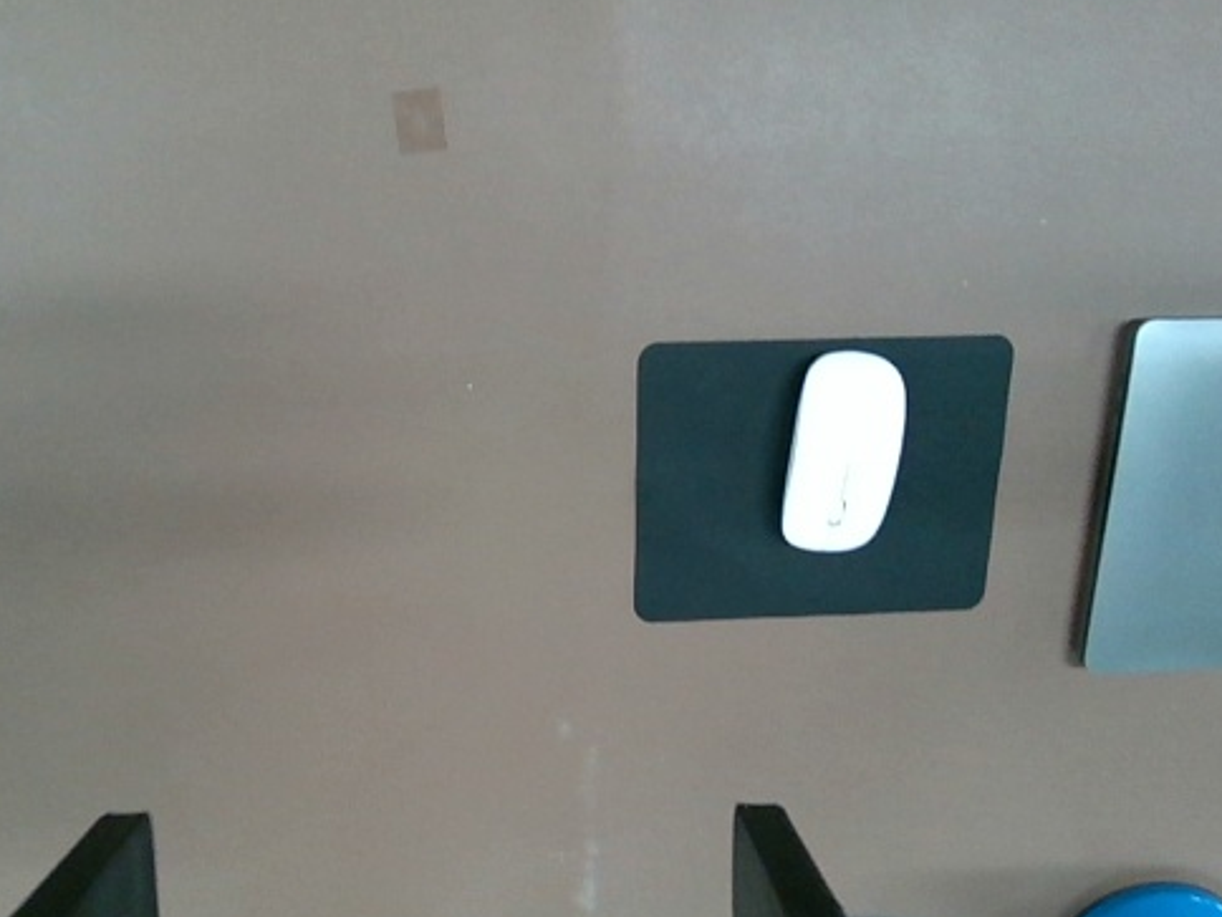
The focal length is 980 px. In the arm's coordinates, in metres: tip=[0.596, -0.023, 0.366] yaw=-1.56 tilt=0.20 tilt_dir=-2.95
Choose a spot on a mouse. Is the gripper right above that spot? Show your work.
Mouse: pixel (842, 450)
Where the gripper would land: (464, 374)
Offset right in the image ≈ 0.203 m
Offset up in the image ≈ -0.044 m
Image right, in the arm's axes = (cos(yaw), sin(yaw)) = (cos(-1.56), sin(-1.56)) = (0.011, -1.000)
Image up, in the arm's axes = (-sin(yaw), cos(yaw)) = (1.000, 0.011)
Move = offset right · image right + offset up · image up = 0.203 · (0.011, -1.000) + (-0.044) · (1.000, 0.011) = (-0.042, -0.203) m
Target = tip + move = (0.596, -0.023) + (-0.042, -0.203) = (0.554, -0.226) m
Distance to move = √((-0.042)² + (-0.203)²) = 0.207 m
Lined up (within 0.02 m)? 0.207 ≥ 0.02, so no
